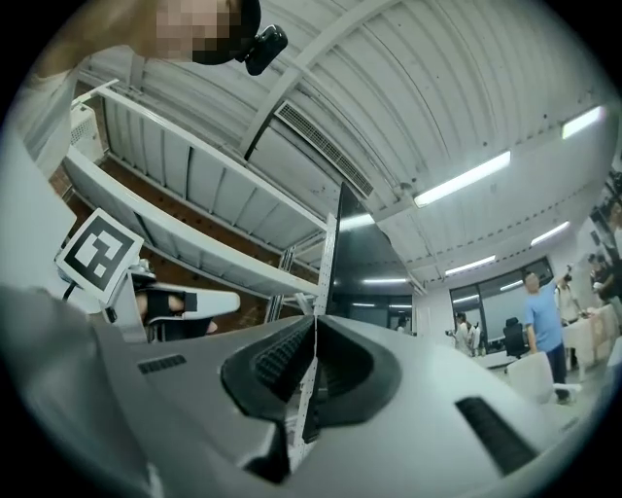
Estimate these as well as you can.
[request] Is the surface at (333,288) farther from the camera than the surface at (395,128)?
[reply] nope
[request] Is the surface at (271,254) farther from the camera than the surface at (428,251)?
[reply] nope
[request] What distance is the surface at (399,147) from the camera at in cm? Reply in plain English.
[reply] The surface at (399,147) sits 123.2 cm from the camera.
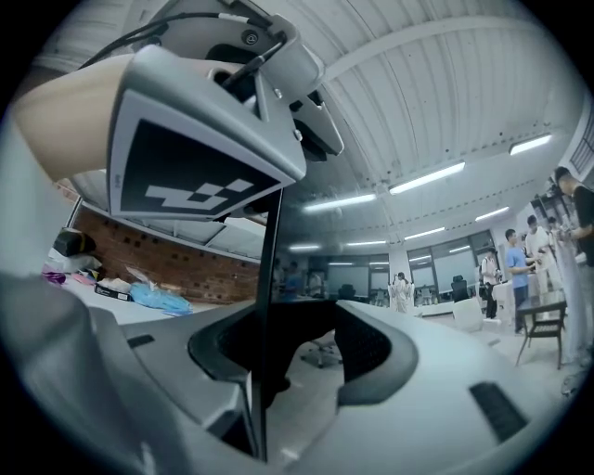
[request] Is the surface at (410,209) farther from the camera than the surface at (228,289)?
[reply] yep
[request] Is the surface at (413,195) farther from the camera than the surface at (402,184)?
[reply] yep
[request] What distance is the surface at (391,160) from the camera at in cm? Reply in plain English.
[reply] The surface at (391,160) sits 168.6 cm from the camera.
